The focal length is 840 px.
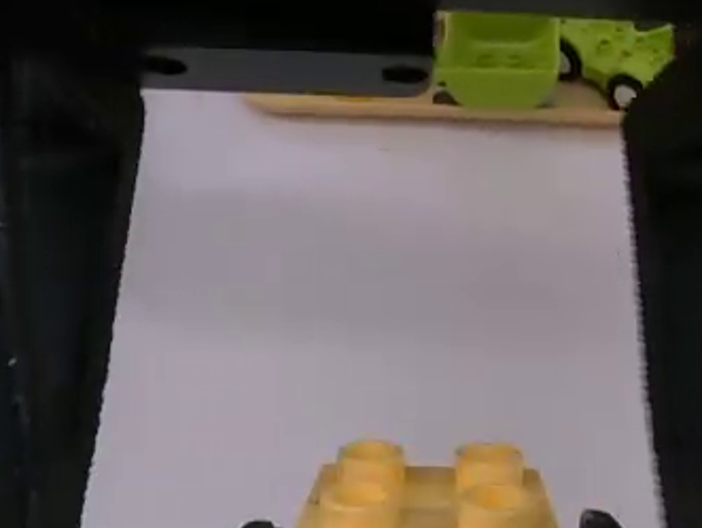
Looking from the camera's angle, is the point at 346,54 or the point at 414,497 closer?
the point at 414,497

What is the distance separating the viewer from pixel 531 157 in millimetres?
467

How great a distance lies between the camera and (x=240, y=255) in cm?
44.9

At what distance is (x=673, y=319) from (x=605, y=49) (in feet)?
1.303

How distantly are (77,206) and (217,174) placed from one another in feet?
1.243

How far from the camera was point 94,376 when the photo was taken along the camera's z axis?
114 millimetres

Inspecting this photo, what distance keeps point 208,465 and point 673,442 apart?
0.987 ft

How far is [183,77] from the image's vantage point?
14.0 centimetres

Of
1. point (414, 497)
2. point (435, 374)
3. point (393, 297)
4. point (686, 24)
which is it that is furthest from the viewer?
point (393, 297)

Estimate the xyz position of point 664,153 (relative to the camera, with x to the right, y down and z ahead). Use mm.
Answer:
(46, -16, 119)

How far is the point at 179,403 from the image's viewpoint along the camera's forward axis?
40.2cm

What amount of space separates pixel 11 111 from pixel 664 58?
43.8cm

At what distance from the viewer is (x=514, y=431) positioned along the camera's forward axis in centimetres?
37.4

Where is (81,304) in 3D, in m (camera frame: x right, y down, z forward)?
(-0.035, 0.005, 0.112)

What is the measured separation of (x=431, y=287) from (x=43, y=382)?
336 mm

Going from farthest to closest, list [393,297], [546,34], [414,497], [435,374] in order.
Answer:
[546,34]
[393,297]
[435,374]
[414,497]

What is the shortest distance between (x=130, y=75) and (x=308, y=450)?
0.273 m

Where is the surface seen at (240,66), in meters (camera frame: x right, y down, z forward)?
(-0.017, -0.031, 0.134)

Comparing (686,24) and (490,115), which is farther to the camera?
(490,115)

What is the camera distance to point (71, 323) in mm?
108

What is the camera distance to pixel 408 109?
48.7cm

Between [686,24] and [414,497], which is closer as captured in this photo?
[414,497]

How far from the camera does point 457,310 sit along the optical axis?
0.414m
